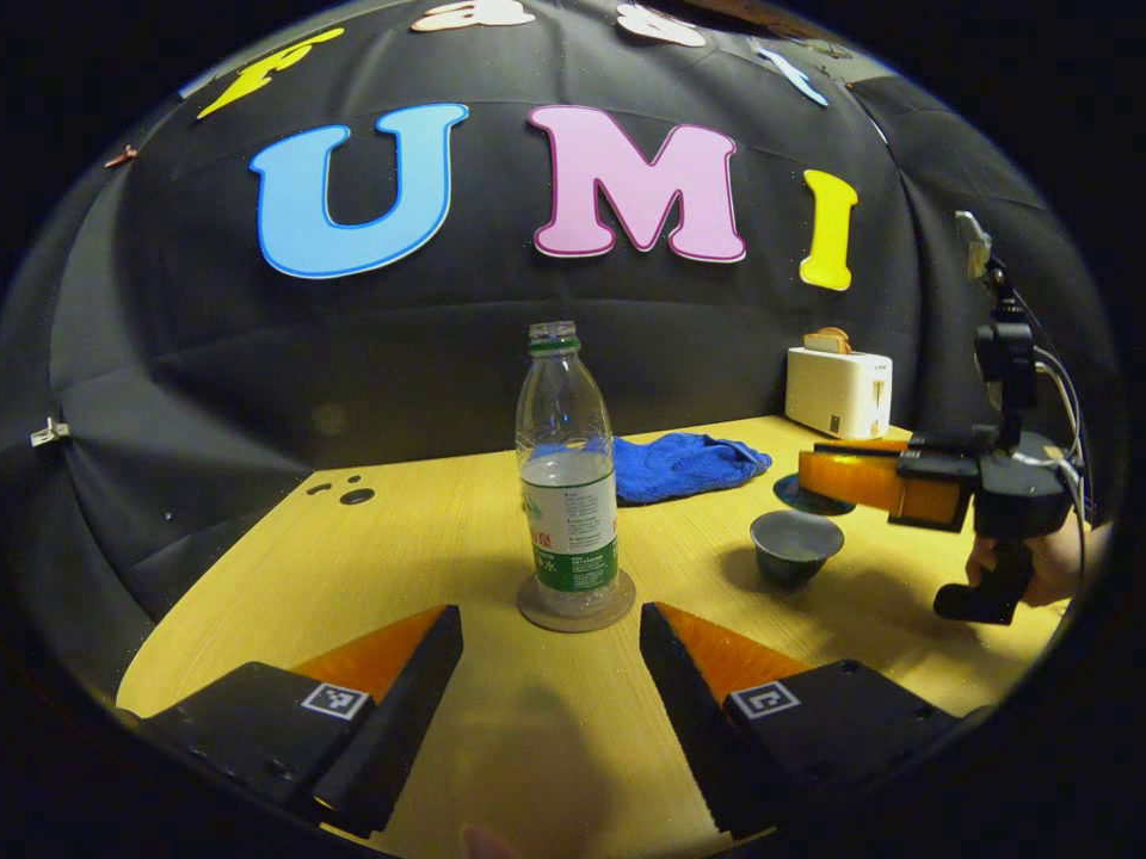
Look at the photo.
Operator: Compared to 0.1 metres, is the bottle at (565,443) wider? Write 1 for yes and 0 for no.
Robot: 0
Operator: I'm trying to tell which is farther from the camera, the blue towel at (691,463) or the bottle at (565,443). Reply in plain English.
Robot: the blue towel
Operator: Range to the coaster at (565,624) (meters)? Reply in plain English.
Robot: Its depth is about 0.242 metres.
